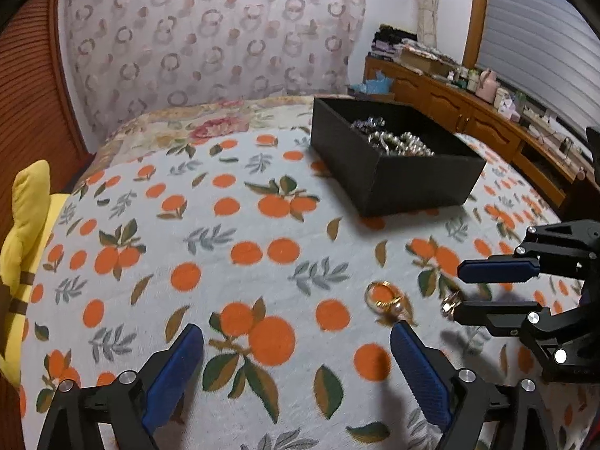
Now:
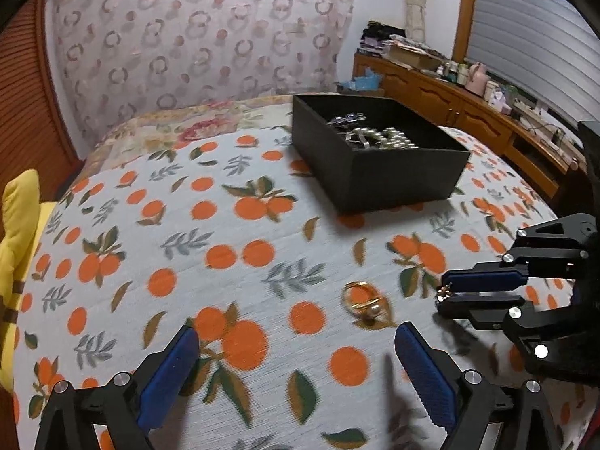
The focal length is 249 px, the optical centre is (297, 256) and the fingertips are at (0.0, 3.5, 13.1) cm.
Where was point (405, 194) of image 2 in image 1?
[423, 199]
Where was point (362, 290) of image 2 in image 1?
[384, 289]
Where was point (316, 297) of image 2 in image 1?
[340, 295]
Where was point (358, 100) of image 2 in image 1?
[378, 105]
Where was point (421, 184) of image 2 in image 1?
[437, 190]
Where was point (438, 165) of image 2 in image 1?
[454, 172]
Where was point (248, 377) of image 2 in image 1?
[275, 372]
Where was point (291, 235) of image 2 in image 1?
[315, 234]
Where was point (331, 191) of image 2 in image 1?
[352, 193]
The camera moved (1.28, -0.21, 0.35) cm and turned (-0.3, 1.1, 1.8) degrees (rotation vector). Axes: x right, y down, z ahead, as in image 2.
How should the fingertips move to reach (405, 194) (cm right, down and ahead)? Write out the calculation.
Same point in image 1: (423, 199)
Lens distortion: too large to triangulate
Estimated depth ≈ 18.4 cm
Right of the camera ≈ 8.8 cm
Down from the camera ≈ -5.1 cm
Offset = (right, down, depth) - fingertips = (8.8, -5.1, 18.4) - (0.0, 3.5, 13.1) = (8.8, -8.6, 5.3) cm
Is that point where the fingertips would close? no
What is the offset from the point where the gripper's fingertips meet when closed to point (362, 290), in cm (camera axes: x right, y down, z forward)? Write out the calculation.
Same point in image 1: (384, 289)
Lens distortion: too large to triangulate
Estimated depth ≈ 14.5 cm
Right of the camera = (x - centre x) * depth / focal length = (362 - 297) * 14.5 / 249 = 3.8 cm
Down from the camera = (y - centre y) * depth / focal length = (290 - 256) * 14.5 / 249 = 2.0 cm
Offset = (right, down, depth) - fingertips = (3.8, 2.0, 14.5) - (0.0, 3.5, 13.1) = (3.8, -1.5, 1.4) cm
Is that point where the fingertips would close? no
